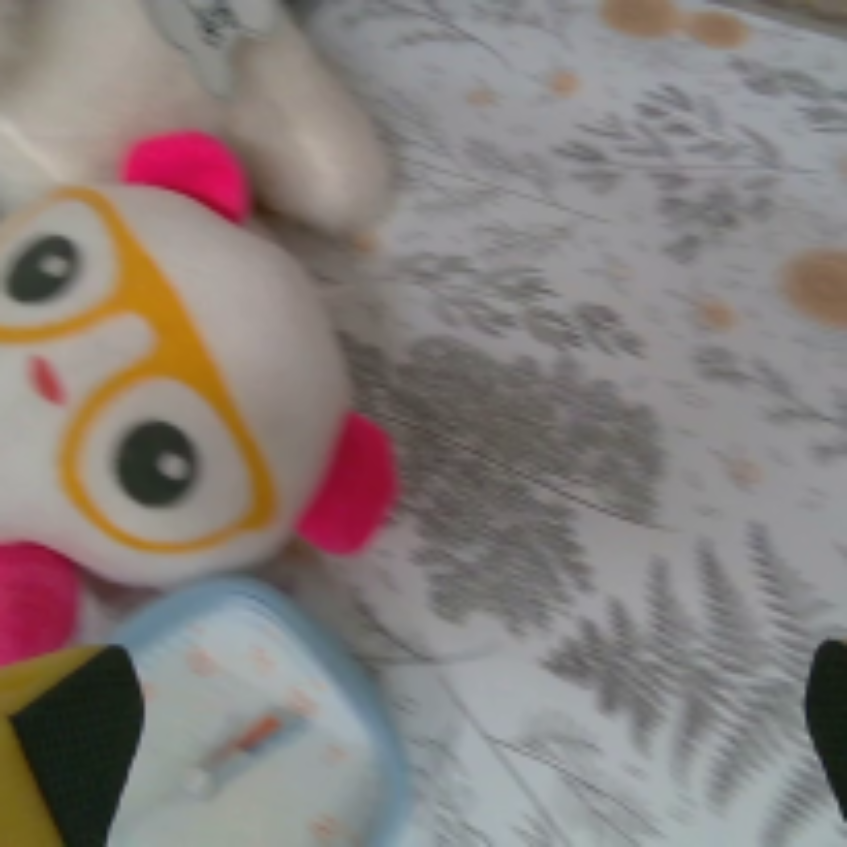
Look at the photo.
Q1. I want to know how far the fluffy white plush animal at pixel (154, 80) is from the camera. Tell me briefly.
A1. It's roughly 20.2 cm from the lens.

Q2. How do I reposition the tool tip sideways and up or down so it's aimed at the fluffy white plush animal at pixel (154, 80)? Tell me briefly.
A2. Shift it 9.3 cm to the left and 7.6 cm up.

